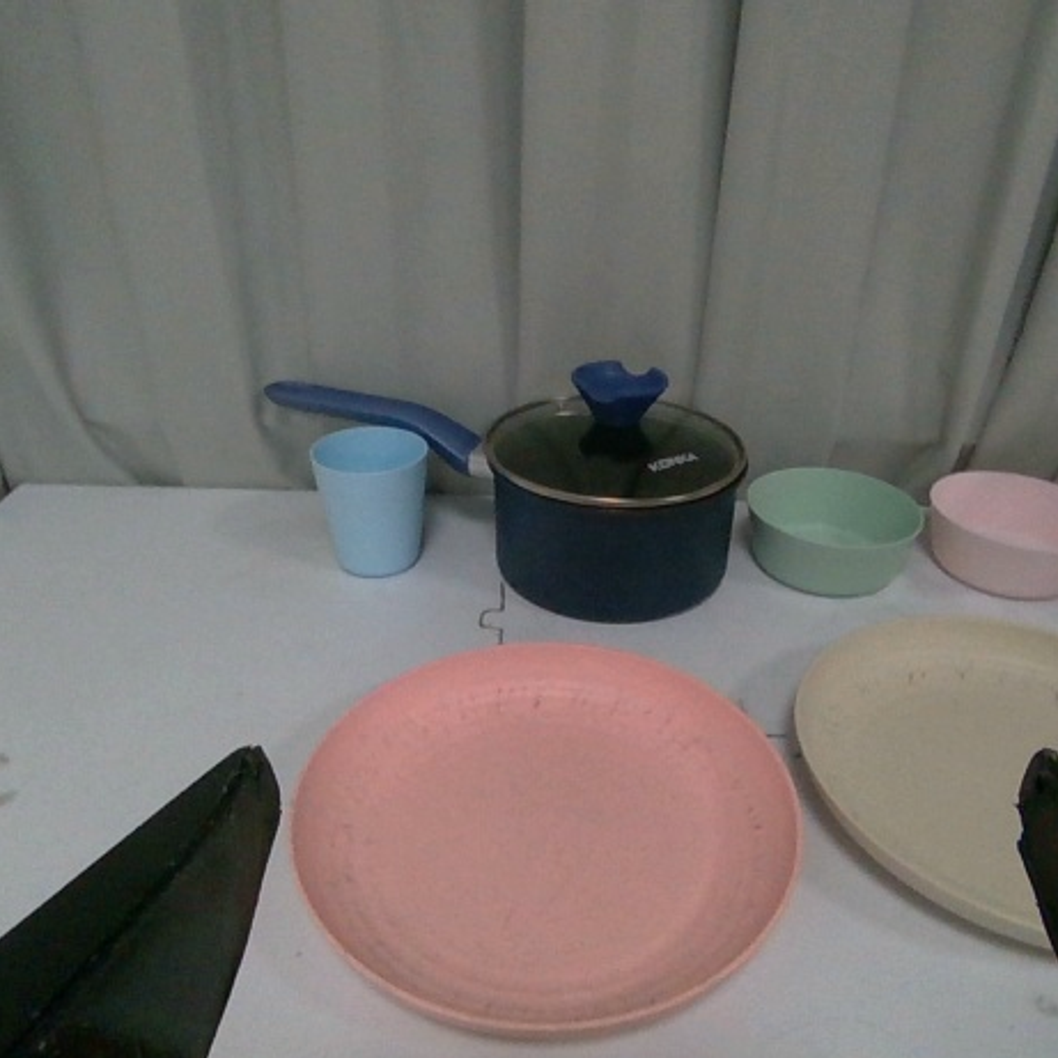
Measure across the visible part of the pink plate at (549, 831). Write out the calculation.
Physical span ≈ 21.7 cm
Edges: (292, 839), (799, 839)
Span in the image = 799 − 292 = 507 px
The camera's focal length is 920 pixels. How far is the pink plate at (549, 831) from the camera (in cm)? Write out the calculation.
Distance = focal length × physical span ÷ span in the image = 920 × 21.7 ÷ 507 = 39.4 cm
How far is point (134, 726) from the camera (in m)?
0.493
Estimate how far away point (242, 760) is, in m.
0.094
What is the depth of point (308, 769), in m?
0.419
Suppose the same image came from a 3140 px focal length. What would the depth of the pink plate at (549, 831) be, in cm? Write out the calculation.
Distance = focal length × physical span ÷ span in the image = 3140 × 21.7 ÷ 507 = 134.4 cm
